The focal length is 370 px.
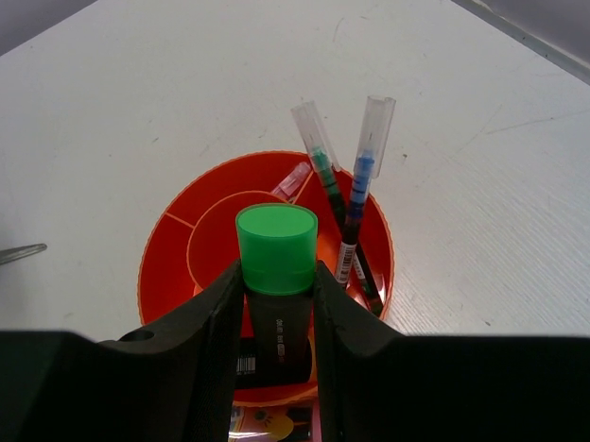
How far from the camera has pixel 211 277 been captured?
20.0cm

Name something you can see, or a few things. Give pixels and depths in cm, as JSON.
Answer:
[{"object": "green-capped highlighter", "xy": [274, 249], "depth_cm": 11.6}]

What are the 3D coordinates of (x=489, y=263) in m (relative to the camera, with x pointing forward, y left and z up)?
(0.272, -0.144, -0.031)

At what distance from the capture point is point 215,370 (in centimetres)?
8.0

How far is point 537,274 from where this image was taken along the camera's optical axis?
0.859 ft

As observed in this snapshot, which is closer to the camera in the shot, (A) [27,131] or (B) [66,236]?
(B) [66,236]

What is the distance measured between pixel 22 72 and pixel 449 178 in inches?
22.64

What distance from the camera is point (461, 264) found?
0.276 m

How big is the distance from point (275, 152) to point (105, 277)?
0.211 meters

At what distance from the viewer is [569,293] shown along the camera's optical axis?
0.826ft

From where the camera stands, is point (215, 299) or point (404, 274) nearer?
point (215, 299)

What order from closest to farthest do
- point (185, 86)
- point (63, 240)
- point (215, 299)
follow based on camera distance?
point (215, 299) → point (63, 240) → point (185, 86)

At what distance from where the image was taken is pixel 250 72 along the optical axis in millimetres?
418

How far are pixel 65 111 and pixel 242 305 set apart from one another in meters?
0.456

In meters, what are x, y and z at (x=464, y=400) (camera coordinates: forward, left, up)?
(0.030, -0.014, -0.015)

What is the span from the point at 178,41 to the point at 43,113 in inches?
7.60

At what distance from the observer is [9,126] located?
0.466m

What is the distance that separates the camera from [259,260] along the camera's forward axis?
11.9 centimetres
